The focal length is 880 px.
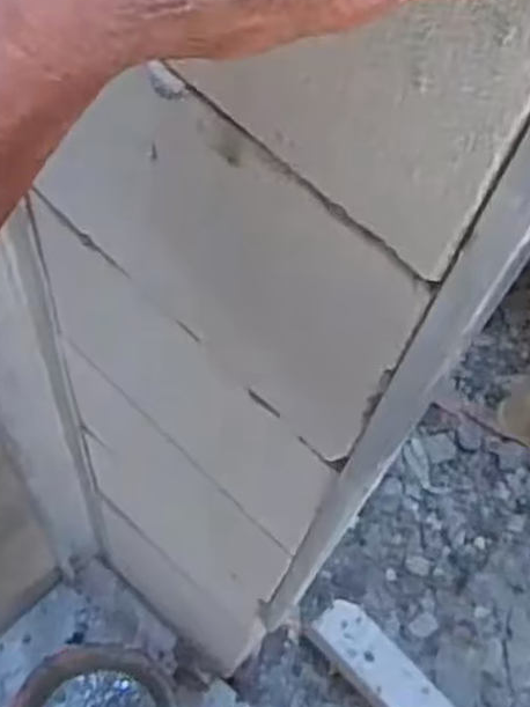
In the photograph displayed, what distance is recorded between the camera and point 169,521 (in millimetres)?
1077

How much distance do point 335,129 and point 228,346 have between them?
223 millimetres

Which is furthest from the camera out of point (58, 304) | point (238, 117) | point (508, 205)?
point (58, 304)

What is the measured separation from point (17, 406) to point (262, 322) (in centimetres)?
46.3

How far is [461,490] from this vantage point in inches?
66.60

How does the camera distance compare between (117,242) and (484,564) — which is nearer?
(117,242)

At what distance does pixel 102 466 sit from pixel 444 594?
81.9 centimetres

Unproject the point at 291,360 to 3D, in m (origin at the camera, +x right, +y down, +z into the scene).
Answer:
(0.014, 0.004, 0.476)

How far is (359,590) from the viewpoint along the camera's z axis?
5.161 ft

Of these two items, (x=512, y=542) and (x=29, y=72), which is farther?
(x=512, y=542)

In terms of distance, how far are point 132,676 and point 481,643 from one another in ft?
2.217

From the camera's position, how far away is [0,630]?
54.53 inches

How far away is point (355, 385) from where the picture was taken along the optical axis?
43.3 cm

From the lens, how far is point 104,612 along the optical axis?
1434mm

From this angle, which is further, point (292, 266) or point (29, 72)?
point (292, 266)

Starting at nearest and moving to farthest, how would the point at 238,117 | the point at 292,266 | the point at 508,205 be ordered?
the point at 508,205 < the point at 238,117 < the point at 292,266

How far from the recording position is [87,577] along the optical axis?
56.49 inches

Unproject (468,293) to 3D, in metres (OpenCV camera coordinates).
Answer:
(0.071, -0.021, 0.315)

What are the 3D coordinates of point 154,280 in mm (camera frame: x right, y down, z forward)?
(-67, -44, 532)

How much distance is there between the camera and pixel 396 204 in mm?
312

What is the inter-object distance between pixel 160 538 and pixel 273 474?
35.2 cm

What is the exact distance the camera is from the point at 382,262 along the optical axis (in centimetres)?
34.5

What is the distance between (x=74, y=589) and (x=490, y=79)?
4.330 feet
